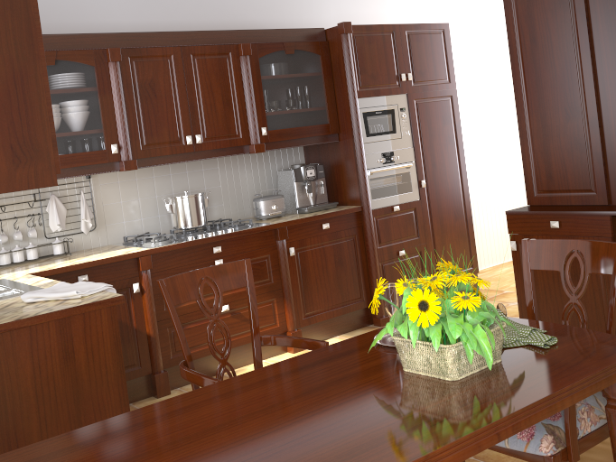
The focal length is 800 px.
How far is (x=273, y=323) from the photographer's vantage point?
16.4 feet

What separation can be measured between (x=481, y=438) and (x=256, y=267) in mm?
3474

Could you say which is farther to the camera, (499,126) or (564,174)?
(499,126)

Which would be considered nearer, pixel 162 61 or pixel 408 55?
pixel 162 61

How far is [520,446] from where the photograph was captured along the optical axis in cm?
195

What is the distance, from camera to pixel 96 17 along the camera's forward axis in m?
4.87

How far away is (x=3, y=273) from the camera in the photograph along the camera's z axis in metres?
4.24

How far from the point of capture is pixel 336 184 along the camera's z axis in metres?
5.52

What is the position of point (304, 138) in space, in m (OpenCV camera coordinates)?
(-0.02, -0.61, 5.24)

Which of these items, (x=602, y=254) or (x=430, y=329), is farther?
(x=602, y=254)

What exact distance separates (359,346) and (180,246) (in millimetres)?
2569

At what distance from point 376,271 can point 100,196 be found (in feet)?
5.99

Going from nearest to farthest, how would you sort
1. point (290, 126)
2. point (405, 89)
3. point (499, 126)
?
point (290, 126) → point (405, 89) → point (499, 126)

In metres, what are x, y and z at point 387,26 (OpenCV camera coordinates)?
(0.56, -1.43, 5.45)

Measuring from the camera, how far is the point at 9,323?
2.87 metres

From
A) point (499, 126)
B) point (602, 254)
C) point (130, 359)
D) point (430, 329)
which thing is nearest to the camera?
point (430, 329)

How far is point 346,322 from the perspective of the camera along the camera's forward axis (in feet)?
17.5

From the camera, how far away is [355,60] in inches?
209

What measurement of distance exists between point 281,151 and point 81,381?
2931 millimetres

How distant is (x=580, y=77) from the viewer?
12.6 feet

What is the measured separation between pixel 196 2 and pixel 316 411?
4.10 meters

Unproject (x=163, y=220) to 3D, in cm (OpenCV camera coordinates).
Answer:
(-92, -7, 517)

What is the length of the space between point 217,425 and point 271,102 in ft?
11.8
